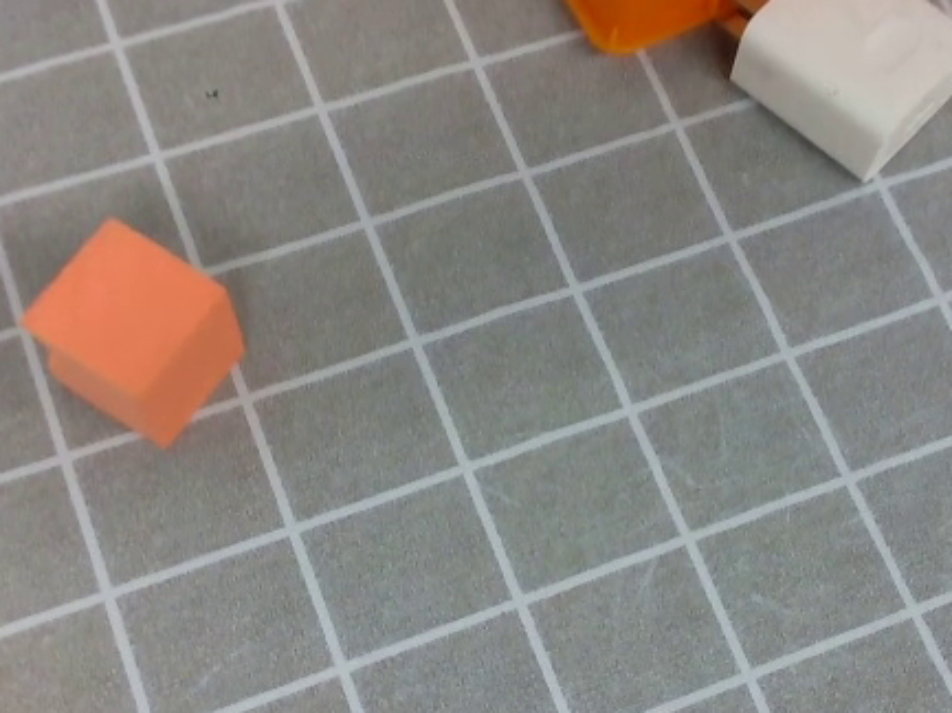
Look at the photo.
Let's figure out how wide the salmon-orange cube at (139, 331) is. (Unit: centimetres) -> 4.8 centimetres.
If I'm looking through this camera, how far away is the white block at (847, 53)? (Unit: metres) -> 0.402 metres.
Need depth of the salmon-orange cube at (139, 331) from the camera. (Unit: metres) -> 0.331 metres.
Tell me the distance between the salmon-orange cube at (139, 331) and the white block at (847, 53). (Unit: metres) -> 0.225 metres.
